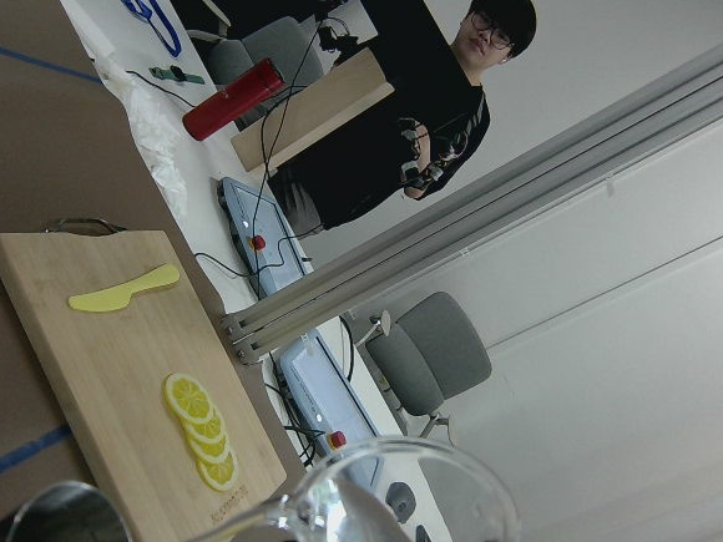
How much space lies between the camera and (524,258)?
251.1 cm

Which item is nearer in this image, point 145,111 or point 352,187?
point 145,111

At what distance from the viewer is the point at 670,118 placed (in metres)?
0.591

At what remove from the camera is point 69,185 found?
1.981 ft

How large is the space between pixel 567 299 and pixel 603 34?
110.0cm

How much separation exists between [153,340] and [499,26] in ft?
4.075

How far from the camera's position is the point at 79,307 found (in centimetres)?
50.8

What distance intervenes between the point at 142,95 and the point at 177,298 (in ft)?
1.840

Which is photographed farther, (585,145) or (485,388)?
(485,388)

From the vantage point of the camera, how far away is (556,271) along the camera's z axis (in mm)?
2485

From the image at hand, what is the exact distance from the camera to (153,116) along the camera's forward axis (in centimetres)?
104.2

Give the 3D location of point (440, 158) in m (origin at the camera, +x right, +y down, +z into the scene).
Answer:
(0.182, -0.259, 1.326)

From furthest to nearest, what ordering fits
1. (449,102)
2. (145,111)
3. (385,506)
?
1. (449,102)
2. (145,111)
3. (385,506)

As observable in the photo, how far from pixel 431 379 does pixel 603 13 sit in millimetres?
1652

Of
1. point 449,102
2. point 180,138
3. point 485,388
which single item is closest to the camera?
point 180,138

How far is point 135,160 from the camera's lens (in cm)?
74.3

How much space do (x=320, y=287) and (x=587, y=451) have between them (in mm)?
2274

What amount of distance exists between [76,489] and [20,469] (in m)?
0.246

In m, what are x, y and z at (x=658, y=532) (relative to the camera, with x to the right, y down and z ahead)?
(1.153, 1.016, 2.275)

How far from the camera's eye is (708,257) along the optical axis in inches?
92.18

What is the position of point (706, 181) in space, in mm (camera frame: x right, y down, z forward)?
(1367, -357, 2305)

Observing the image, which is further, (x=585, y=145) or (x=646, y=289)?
(x=646, y=289)

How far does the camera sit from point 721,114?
578 millimetres
